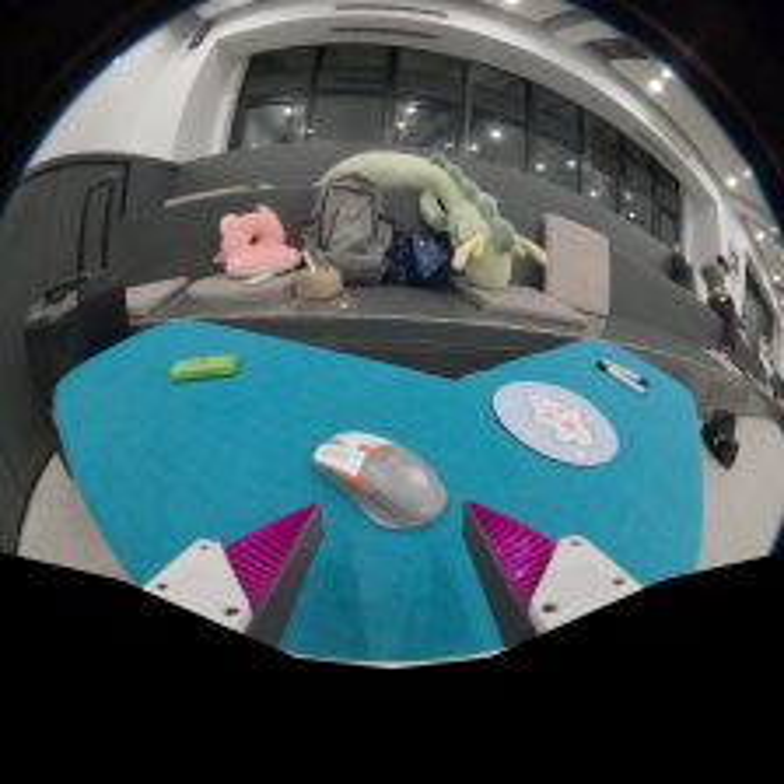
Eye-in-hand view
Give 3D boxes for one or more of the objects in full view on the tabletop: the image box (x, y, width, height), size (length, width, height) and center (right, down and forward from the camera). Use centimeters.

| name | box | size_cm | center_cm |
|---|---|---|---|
| gray computer mouse | [312, 430, 136, 98] | [11.3, 5.3, 3.6] | [-1.1, 7.3, 25.0] |

